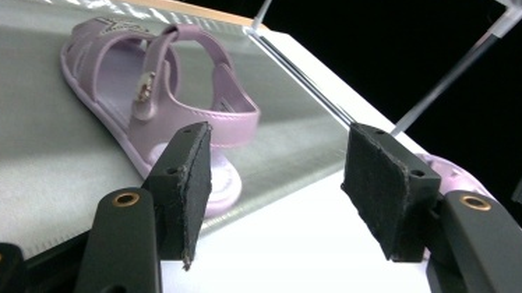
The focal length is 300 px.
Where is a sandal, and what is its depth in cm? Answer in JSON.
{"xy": [116, 59], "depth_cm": 21.5}
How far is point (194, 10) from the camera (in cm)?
44.8
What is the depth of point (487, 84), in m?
1.002
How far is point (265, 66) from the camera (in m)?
0.391
